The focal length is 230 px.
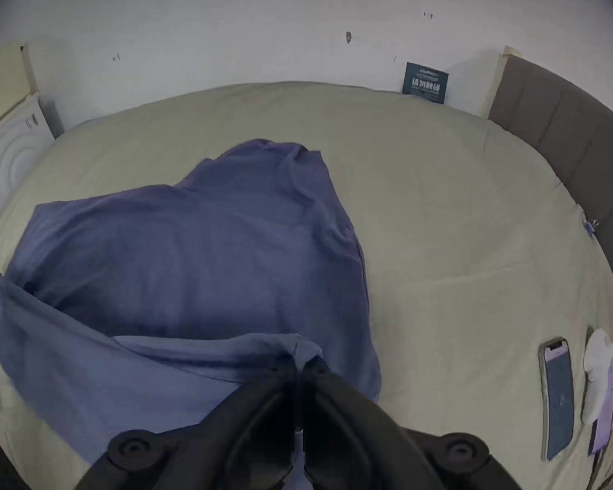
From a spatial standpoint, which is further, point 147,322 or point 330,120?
point 330,120

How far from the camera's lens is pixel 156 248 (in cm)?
20.1

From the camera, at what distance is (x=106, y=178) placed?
0.315 m

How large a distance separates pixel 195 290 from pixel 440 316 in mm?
218

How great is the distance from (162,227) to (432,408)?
12.08 inches

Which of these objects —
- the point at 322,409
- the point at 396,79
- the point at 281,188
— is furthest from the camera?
the point at 396,79

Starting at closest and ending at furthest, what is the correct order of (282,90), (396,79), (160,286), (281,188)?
(160,286), (281,188), (282,90), (396,79)

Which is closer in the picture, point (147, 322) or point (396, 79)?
point (147, 322)

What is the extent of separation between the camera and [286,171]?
0.806ft

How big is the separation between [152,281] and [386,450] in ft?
0.715

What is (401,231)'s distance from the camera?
0.237 metres

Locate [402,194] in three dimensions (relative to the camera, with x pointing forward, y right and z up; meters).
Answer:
(0.275, 0.122, 0.065)

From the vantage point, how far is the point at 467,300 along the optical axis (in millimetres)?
188

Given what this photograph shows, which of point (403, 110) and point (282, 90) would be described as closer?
point (403, 110)

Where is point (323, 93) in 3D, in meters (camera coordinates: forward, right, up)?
(0.568, 0.050, 0.431)

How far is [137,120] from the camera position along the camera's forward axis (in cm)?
52.9

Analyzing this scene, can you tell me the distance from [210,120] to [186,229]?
356 millimetres

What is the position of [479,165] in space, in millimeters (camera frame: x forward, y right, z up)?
(339, 323, 154)

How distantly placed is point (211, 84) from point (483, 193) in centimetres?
96.2

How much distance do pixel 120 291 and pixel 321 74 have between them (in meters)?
0.890

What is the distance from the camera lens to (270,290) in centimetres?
18.2

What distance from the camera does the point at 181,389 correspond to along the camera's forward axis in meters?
0.137

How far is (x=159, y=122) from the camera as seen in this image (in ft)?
1.561
